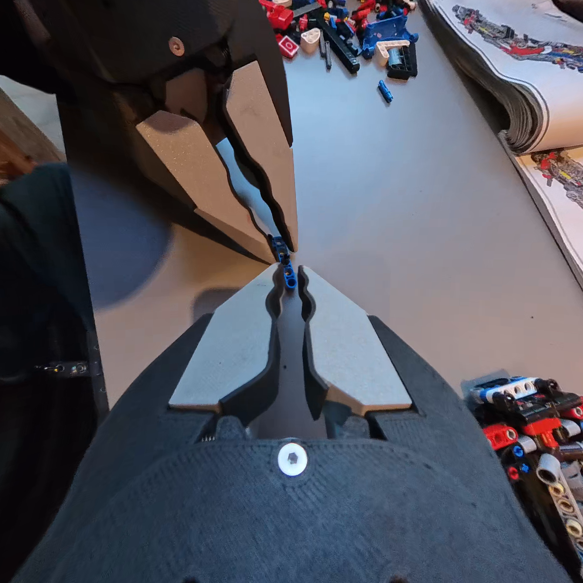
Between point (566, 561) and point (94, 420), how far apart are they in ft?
1.004

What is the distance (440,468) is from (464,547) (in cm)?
1.4

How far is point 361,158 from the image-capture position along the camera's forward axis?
8.49 inches

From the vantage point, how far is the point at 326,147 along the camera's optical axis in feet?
0.704

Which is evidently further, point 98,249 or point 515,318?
point 515,318

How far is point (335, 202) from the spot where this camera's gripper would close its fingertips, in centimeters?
8.3

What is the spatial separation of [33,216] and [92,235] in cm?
17.7

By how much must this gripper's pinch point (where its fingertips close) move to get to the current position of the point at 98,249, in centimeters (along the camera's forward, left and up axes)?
(1.2, 13.0, 1.4)

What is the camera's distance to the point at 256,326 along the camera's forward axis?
0.295 ft

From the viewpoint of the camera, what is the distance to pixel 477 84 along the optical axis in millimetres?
265

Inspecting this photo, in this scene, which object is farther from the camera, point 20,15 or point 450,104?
point 450,104

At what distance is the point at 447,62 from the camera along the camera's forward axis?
27.0 cm

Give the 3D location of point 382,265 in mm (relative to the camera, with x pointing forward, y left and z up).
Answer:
(187, -70, 20)

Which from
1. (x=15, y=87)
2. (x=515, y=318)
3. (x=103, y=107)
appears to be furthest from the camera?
(x=15, y=87)

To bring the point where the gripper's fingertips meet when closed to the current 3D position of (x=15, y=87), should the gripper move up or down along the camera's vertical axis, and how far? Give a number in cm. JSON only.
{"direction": "up", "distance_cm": 81.3}

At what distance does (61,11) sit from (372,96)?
243 mm

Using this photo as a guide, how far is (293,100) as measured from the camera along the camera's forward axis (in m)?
0.227

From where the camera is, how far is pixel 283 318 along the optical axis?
16.6 centimetres

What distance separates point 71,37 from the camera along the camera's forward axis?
0.285 ft

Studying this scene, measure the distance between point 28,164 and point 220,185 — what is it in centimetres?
100.3

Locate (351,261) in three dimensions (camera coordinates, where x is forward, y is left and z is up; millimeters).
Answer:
(185, -45, 23)

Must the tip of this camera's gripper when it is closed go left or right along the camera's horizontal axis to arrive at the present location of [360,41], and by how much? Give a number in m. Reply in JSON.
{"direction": "right", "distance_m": 0.073}

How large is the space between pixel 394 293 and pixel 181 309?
15.0 centimetres

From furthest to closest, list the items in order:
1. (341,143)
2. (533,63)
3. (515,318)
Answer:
(533,63)
(341,143)
(515,318)

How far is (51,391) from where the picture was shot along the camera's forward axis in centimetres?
17.3

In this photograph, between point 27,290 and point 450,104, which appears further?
point 450,104

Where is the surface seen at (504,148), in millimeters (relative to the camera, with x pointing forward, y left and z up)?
(242, -211, 142)
